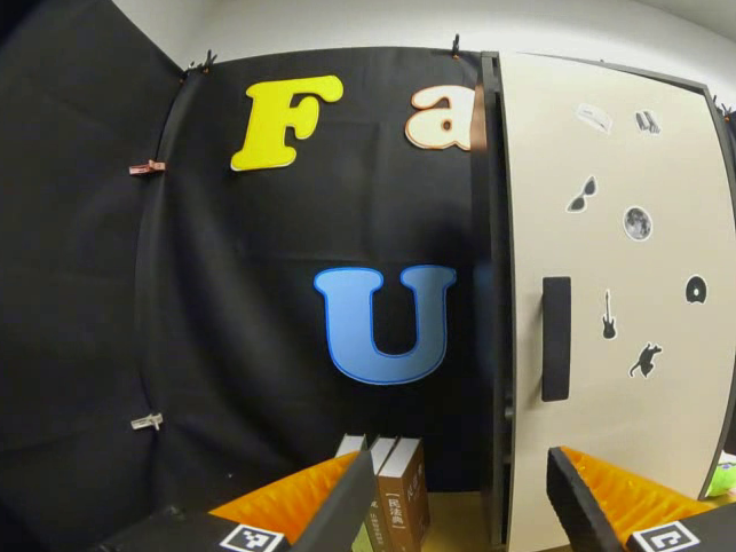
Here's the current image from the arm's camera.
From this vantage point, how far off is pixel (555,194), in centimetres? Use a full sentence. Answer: Relative to the camera, pixel (555,194) sits at a depth of 36.6 centimetres.
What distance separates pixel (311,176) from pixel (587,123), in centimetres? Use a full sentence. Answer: A string stretched from pixel (311,176) to pixel (587,123) would measure 64.5 centimetres.
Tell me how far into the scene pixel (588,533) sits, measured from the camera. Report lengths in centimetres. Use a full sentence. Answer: The depth of pixel (588,533) is 6.7 centimetres.
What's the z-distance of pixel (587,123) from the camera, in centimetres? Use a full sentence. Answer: The camera is separated from pixel (587,123) by 35.9 centimetres.
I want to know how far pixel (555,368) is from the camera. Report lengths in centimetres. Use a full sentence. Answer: In this image, the depth of pixel (555,368) is roughly 34.7 centimetres.
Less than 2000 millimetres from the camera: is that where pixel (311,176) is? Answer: yep
